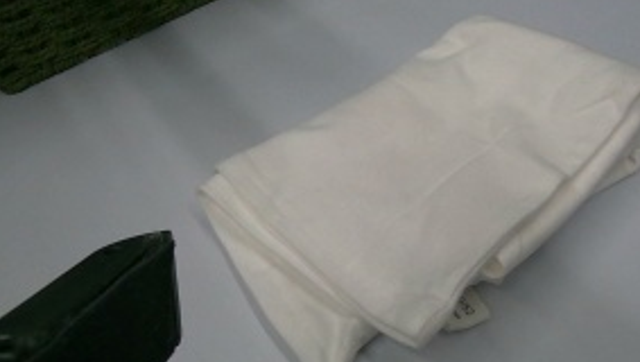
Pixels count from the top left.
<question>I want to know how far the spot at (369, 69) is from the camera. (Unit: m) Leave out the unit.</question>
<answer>0.326</answer>
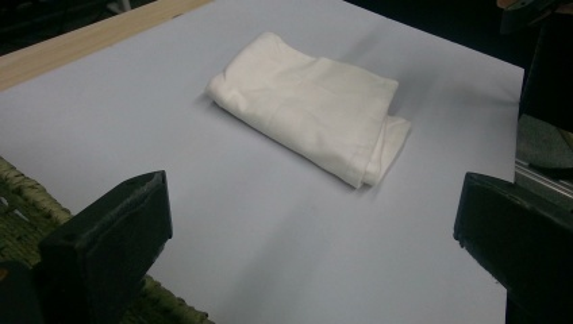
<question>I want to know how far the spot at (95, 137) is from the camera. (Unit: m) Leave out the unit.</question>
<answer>0.281</answer>
